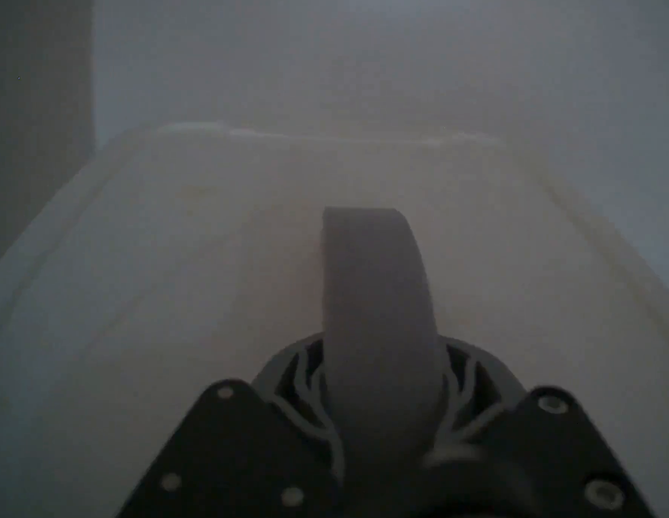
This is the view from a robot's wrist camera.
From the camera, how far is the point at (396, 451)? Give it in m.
The camera is 0.086 meters from the point at (396, 451).
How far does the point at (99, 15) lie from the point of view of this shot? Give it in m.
The point at (99, 15) sits about 0.302 meters away.
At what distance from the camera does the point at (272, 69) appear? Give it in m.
Roughly 0.322 meters.
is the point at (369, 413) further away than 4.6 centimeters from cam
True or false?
True
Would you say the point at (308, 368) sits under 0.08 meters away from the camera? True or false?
False
